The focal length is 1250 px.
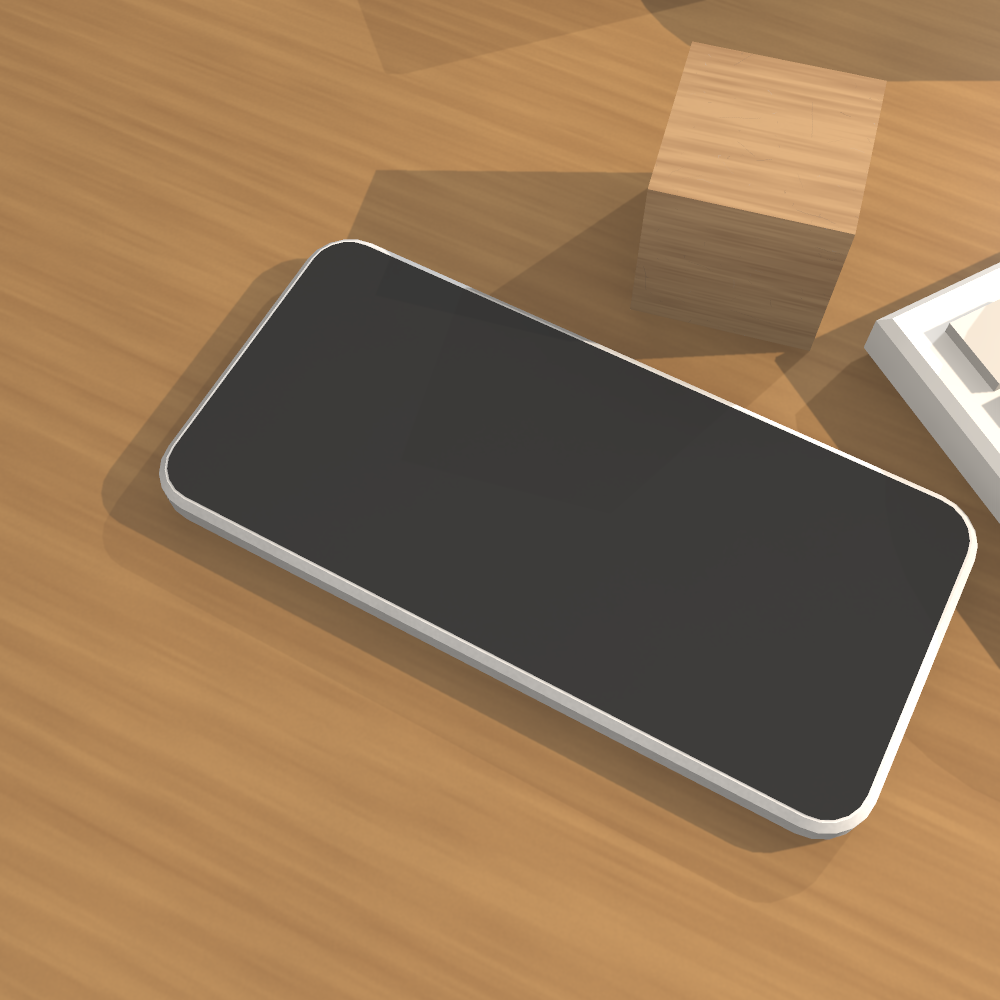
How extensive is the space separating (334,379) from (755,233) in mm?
88

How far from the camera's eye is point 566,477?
0.245 m

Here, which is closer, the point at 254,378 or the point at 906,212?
the point at 254,378

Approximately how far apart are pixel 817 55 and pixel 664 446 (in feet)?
0.398

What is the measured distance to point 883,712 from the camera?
223mm

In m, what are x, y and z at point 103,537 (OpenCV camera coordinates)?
(-0.079, 0.007, 0.249)

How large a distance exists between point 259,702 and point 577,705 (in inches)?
2.35

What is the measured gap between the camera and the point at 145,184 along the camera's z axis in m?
0.288

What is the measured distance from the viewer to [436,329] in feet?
0.853

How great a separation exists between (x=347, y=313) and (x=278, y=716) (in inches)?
3.36

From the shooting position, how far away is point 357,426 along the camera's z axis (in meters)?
0.250

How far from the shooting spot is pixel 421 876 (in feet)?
0.720

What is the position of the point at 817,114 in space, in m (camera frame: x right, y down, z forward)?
(0.062, -0.075, 0.244)

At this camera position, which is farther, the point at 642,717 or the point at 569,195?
the point at 569,195

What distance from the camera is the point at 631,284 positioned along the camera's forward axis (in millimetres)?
275

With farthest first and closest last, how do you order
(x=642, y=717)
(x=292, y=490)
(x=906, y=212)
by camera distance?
(x=906, y=212)
(x=292, y=490)
(x=642, y=717)

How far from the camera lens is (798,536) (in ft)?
0.783

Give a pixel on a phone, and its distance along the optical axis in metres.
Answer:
(583, 530), 0.240 metres
